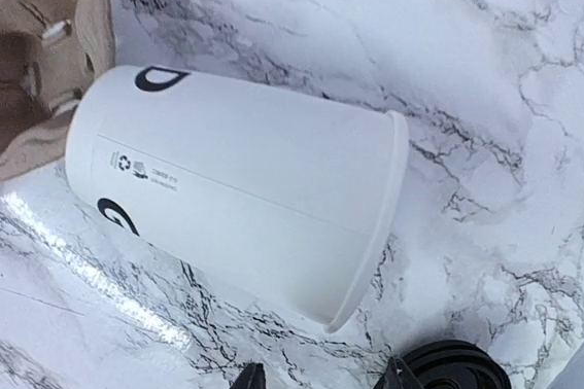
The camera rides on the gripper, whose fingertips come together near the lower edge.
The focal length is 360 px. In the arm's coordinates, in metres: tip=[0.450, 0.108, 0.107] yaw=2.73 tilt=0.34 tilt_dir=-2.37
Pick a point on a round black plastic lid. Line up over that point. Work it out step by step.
Round black plastic lid: at (468, 386)
Going straight down, the gripper lands at: (299, 274)
Error right in the picture ~ 0.103 m
Error up in the picture ~ -0.083 m
Picture right, in the arm's axes = (cos(yaw), sin(yaw)) = (cos(2.73), sin(2.73)) = (-0.916, 0.400)
Picture up, in the arm's axes = (-sin(yaw), cos(yaw)) = (-0.400, -0.916)
Move = error right * picture right + error up * picture up = 0.103 * (-0.916, 0.400) + (-0.083) * (-0.400, -0.916) = (-0.061, 0.117) m
Target = tip + move = (0.450, 0.108) + (-0.061, 0.117) = (0.389, 0.225) m
Distance to move = sqrt((-0.061)**2 + 0.117**2) = 0.132 m
Lined up to begin with (within 0.02 m)? 0.132 >= 0.02, so no
